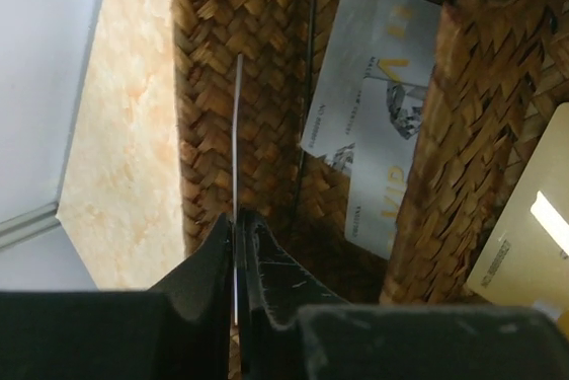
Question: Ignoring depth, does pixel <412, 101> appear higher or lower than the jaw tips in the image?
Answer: higher

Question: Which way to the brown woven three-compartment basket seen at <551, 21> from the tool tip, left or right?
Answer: right

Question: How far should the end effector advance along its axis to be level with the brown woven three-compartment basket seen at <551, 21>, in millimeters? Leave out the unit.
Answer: 32

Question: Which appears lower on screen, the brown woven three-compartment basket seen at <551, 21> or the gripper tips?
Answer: the gripper tips

